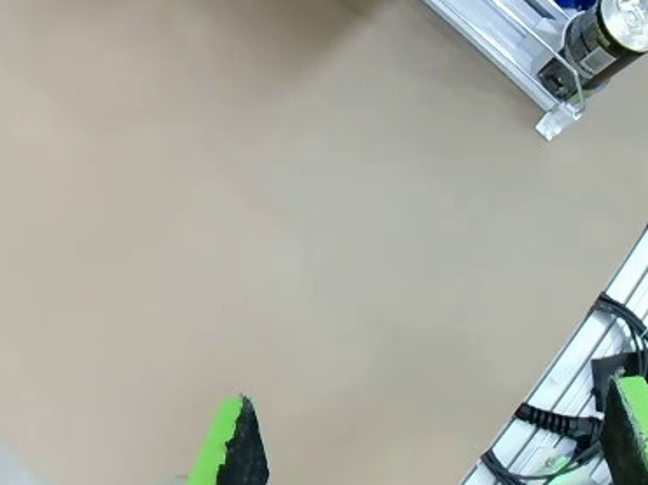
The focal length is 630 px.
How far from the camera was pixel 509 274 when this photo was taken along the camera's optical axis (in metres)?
0.49

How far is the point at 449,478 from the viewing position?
0.47m

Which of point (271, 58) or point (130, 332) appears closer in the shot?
point (130, 332)

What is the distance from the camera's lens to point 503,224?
49.2 centimetres

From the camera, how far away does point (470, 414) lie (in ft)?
1.56

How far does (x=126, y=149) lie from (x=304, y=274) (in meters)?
0.17

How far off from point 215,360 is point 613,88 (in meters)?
0.41

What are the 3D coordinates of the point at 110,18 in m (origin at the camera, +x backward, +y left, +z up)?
(-0.473, 0.175, 0.179)

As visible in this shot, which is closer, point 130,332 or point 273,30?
point 130,332

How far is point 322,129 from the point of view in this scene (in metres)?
0.48

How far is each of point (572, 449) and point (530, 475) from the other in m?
0.05

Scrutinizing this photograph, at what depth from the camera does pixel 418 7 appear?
1.645 feet

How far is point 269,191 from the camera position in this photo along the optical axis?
1.555 ft

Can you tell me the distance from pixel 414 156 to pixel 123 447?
31.7 cm

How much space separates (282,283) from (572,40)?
283 mm

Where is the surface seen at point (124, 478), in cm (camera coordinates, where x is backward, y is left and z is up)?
(-44.1, 15.3, -17.7)

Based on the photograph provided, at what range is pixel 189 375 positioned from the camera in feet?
1.49

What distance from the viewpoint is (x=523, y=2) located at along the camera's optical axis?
1.659ft

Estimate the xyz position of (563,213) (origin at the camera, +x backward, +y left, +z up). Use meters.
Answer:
(-0.499, -0.198, 0.024)

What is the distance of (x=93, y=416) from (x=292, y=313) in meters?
0.17
